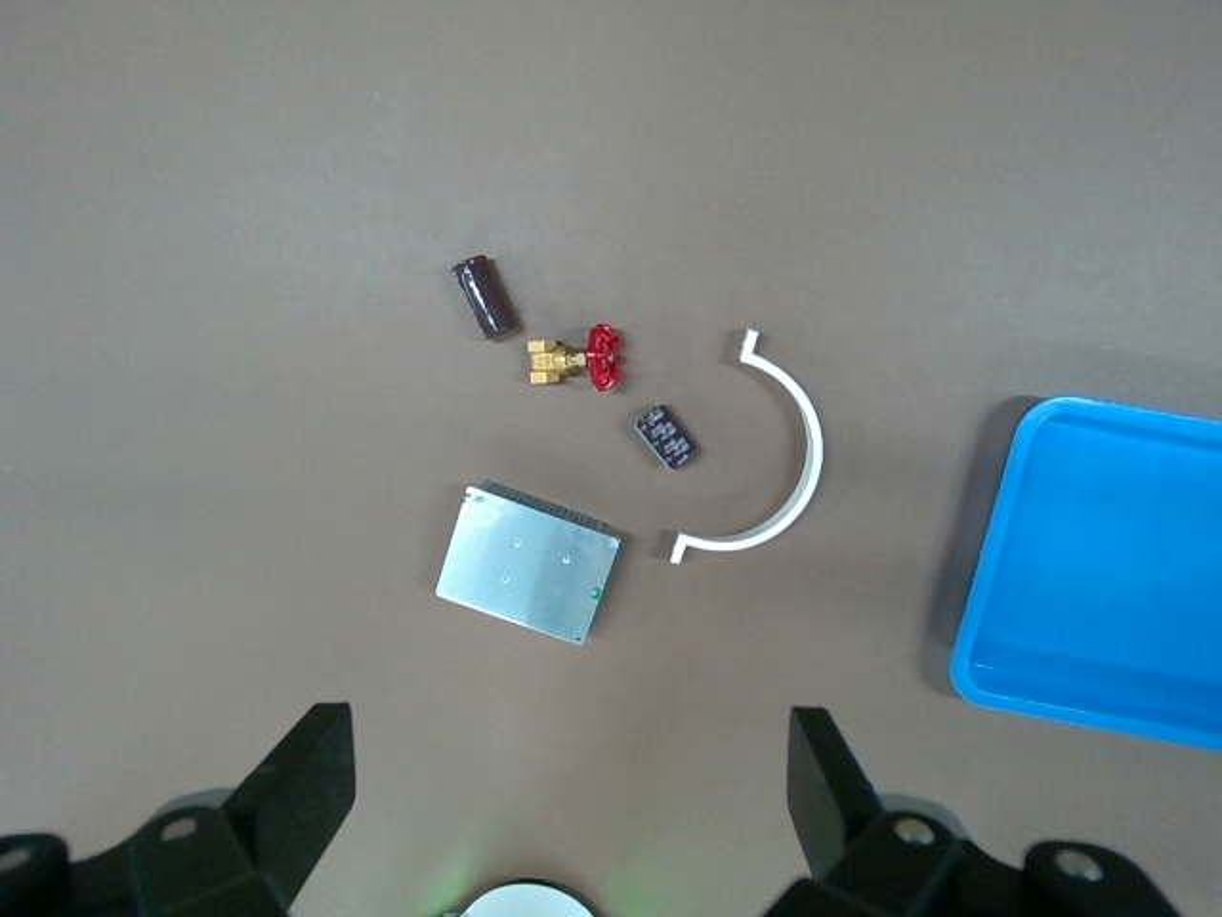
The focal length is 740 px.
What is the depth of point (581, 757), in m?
0.67
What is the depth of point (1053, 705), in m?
0.61
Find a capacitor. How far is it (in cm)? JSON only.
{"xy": [485, 298], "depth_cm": 57.6}
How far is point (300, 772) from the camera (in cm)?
12.6
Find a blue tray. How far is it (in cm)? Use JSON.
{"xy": [1144, 478], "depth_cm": 59.9}
